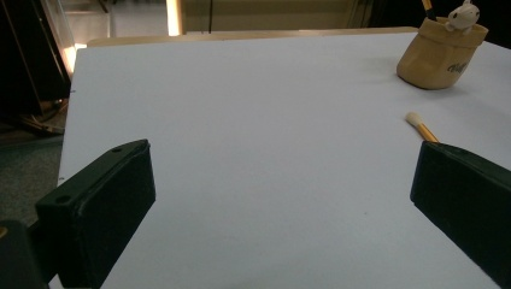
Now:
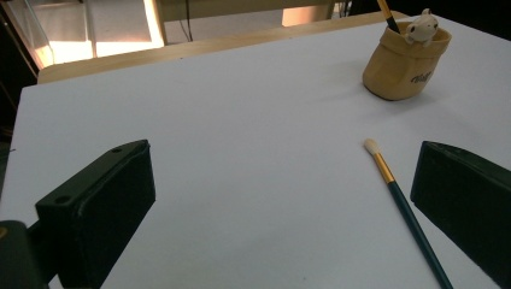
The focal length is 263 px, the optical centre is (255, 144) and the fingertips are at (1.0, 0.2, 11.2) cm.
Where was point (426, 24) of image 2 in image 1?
[468, 11]
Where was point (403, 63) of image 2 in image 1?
[441, 51]
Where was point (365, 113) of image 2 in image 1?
[403, 97]
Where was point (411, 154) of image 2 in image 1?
[452, 131]
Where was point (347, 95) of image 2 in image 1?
[384, 82]
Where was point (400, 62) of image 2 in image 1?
[439, 49]
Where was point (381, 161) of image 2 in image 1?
[425, 131]
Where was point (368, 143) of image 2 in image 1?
[410, 116]
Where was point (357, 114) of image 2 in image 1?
[395, 97]
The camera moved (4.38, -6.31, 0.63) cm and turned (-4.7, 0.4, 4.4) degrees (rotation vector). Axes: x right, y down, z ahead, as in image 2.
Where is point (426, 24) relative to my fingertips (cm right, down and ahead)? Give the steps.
Match in image 1: (468, 11)
Lens distortion: small
Corrected for the turn = (468, 11) rotated by (4.7, -0.4, -4.4) degrees = (463, -33)
Parallax in y = -33 - 24 = -57 px
Pixels from centre = -33 - 144 = -177 px
Depth = (focal length * move down - pixels from centre * move ahead) / parallax = (263 * (-6.31) - (-177) * 0.63) / (-57) = (-1659.53 - (-111.51)) / (-57) = -1548.02 / (-57) = 27.2 cm
Right of the camera ~ 17.9 cm
Down from the camera ~ -12.6 cm
From the fingertips = (right, down, depth) - fingertips = (17.9, -12.6, 27.2) - (1.0, 0.2, 11.2) = (16.9, -12.8, 16.0) cm
Between the fingers? no
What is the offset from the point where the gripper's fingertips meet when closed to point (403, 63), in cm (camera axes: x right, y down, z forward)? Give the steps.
Match in image 1: (441, 51)
Lens distortion: small
Corrected for the turn = (441, 51) rotated by (4.7, -0.4, -4.4) degrees = (436, 12)
Parallax in y = 12 - 63 = -51 px
Pixels from centre = 12 - 144 = -132 px
Depth = (focal length * move down - pixels from centre * move ahead) / parallax = (263 * (-6.31) - (-132) * 0.63) / (-51) = (-1659.53 - (-83.16)) / (-51) = -1576.37 / (-51) = 30.9 cm
Right of the camera ~ 17.5 cm
Down from the camera ~ -9.7 cm
From the fingertips = (right, down, depth) - fingertips = (17.5, -9.7, 30.9) - (1.0, 0.2, 11.2) = (16.5, -9.9, 19.7) cm
Between the fingers? no
